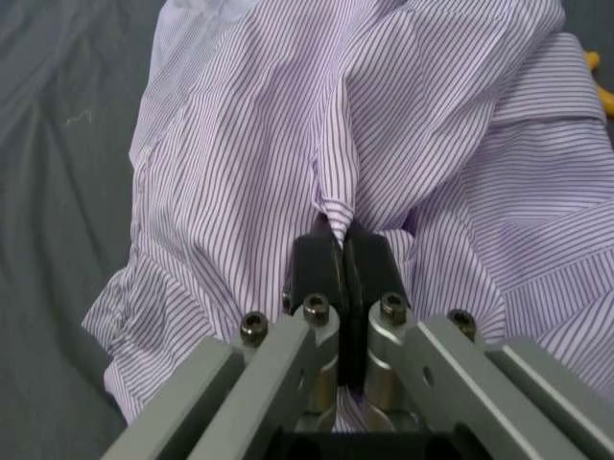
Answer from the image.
Question: How far is the point at column 262, row 69 from where the picture was taken?
(a) 13.9 inches
(b) 6.4 inches
Answer: (b) 6.4 inches

Question: How far is the point at column 208, row 244 from me, looking through this camera?
(a) 5.7 inches
(b) 3.4 inches
(c) 16.0 inches
(d) 9.6 inches
Answer: (a) 5.7 inches

Question: Tell me how far into the scene the point at column 249, row 149 sits, measured from the camera.
(a) 6.0 inches
(b) 11.0 inches
(c) 20.0 inches
Answer: (a) 6.0 inches

